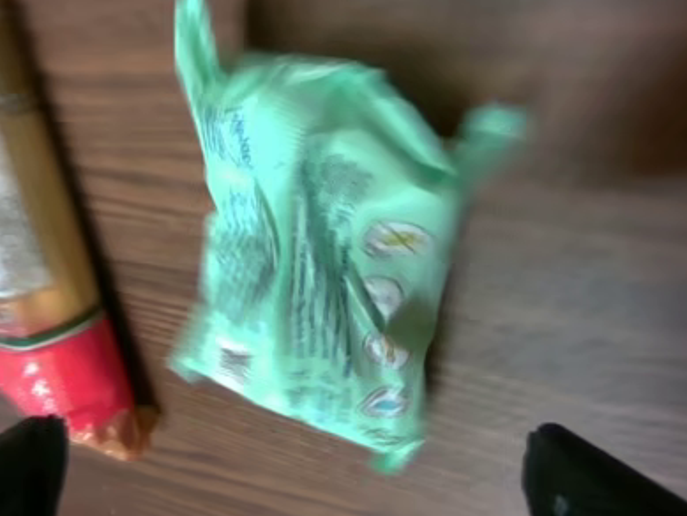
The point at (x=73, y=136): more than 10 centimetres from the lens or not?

yes

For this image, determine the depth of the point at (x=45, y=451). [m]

roughly 0.09 metres

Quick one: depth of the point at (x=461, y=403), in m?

roughly 0.17 metres

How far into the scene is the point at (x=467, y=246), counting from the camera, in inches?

roughly 6 inches

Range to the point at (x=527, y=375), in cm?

roughly 15 centimetres

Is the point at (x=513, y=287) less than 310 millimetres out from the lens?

yes

